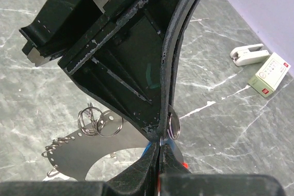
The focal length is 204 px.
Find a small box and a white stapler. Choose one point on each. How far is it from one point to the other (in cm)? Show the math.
Small box: pixel (269, 75), depth ~ 45.7 cm
White stapler: pixel (249, 53), depth ~ 48.1 cm
Difference across the image ~ 6.8 cm
Depth difference = 48.1 - 45.7 = 2.4 cm
Total distance = sqrt(difference across the image**2 + depth difference**2) = sqrt(6.8**2 + 2.4**2) = 7.2 cm
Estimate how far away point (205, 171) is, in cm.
34.7
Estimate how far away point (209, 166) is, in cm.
35.2
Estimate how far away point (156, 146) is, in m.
0.134
